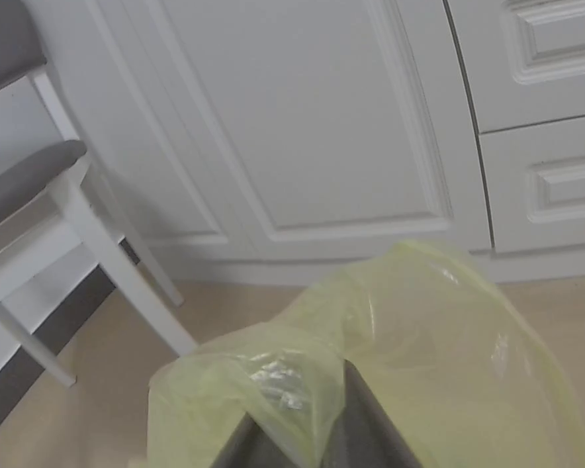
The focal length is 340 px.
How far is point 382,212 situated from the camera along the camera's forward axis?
1.539 ft

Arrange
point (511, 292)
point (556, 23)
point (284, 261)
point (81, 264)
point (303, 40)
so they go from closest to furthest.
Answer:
point (556, 23) → point (303, 40) → point (511, 292) → point (284, 261) → point (81, 264)

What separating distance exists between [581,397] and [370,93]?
435 mm

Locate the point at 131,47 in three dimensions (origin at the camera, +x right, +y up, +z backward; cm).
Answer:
(-24.8, 27.4, -44.1)

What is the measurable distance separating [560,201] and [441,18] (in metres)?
0.262

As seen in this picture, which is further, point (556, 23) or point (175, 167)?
point (175, 167)

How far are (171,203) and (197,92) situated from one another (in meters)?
0.264

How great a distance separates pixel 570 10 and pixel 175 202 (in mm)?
666

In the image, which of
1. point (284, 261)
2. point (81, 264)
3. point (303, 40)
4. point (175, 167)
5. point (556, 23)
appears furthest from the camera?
point (81, 264)

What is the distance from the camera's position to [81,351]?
0.798 metres

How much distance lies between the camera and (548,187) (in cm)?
34.3

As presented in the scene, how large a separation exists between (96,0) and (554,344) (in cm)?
81.3

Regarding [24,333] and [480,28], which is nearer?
[480,28]

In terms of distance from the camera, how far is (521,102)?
0.294 m

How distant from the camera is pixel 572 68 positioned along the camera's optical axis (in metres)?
0.249

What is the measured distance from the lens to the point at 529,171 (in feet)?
1.120

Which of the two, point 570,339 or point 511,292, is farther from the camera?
point 511,292

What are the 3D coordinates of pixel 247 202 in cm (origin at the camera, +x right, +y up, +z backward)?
(-7.5, 5.2, -56.3)

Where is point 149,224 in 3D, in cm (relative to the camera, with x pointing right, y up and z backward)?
(-32.0, 1.7, -73.7)

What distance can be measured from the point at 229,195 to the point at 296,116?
0.674ft

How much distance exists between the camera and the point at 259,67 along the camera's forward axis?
39.0cm

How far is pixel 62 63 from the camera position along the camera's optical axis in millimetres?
519

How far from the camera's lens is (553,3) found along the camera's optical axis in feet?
0.716
